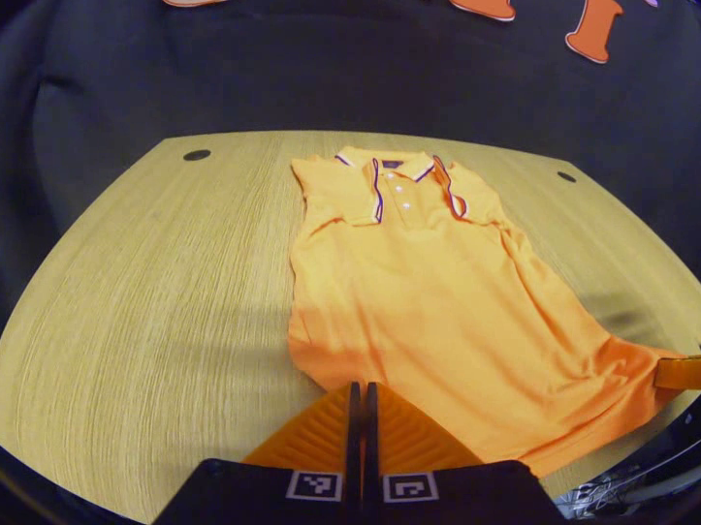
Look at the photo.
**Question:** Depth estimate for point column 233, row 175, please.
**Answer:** Roughly 46.2 cm

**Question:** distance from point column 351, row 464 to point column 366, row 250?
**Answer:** Roughly 27.1 cm

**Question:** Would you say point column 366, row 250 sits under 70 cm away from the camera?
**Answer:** Yep

